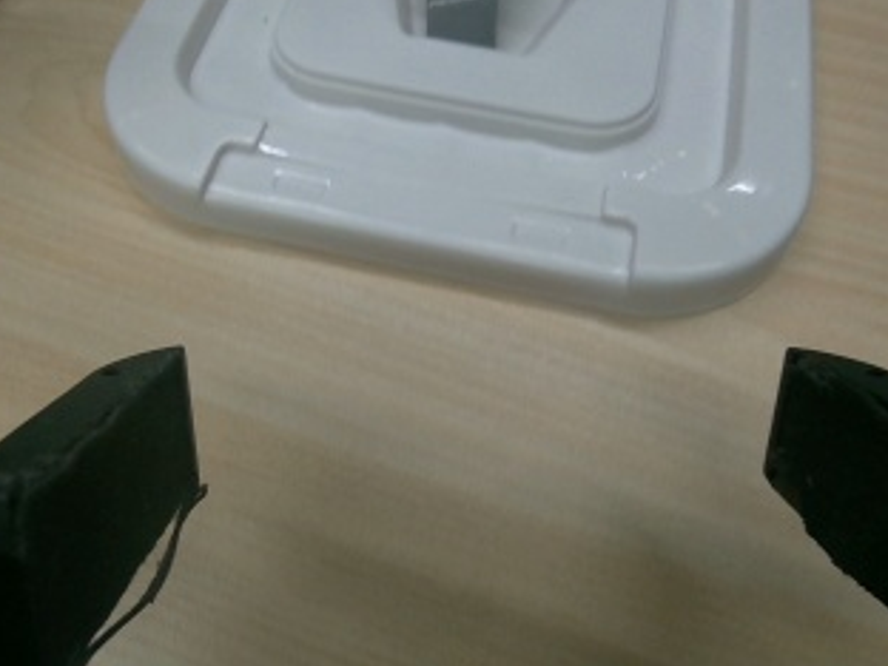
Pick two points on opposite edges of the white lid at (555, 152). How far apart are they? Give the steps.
Physical span ≈ 15.5 cm
Endpoints: (123, 152), (809, 152)
Span in pixels = 809 − 123 = 686 px
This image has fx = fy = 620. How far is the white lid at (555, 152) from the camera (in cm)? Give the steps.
Depth = focal length × physical span ÷ span in pixels = 620 × 15.5 ÷ 686 = 14.0 cm
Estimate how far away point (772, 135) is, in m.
0.14
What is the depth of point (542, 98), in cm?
14.9
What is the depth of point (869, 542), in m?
0.07
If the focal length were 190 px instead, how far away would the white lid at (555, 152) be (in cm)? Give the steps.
Depth = focal length × physical span ÷ span in pixels = 190 × 15.5 ÷ 686 = 4.3 cm
